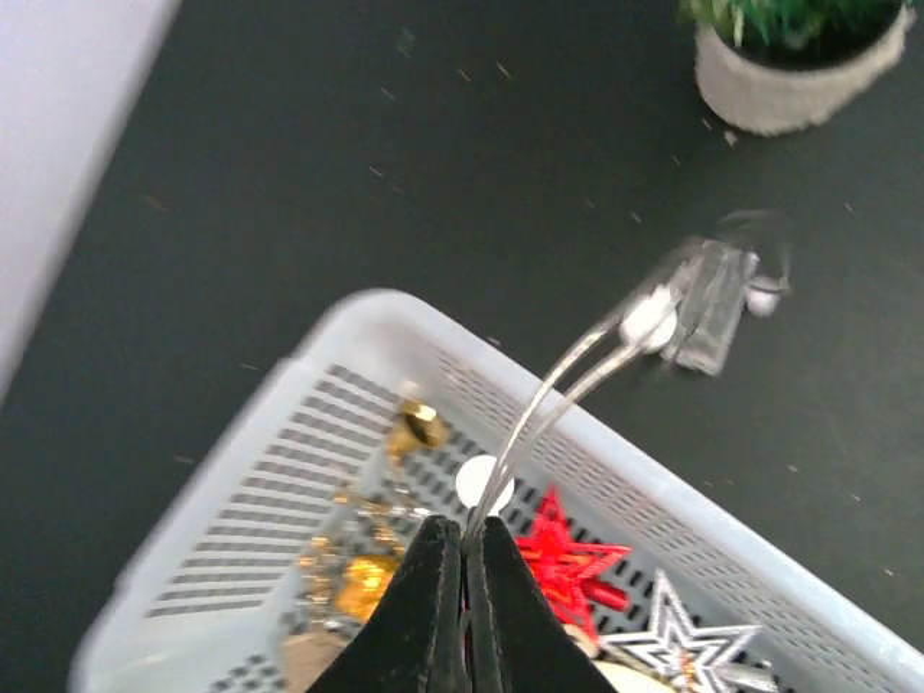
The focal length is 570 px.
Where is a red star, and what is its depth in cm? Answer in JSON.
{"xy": [571, 556], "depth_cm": 32.2}
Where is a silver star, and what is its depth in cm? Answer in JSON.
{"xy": [693, 643], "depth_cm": 30.1}
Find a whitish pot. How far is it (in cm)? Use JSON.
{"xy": [787, 80], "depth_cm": 30.3}
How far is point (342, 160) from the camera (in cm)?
42.2
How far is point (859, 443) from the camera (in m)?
0.317
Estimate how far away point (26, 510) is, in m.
0.425
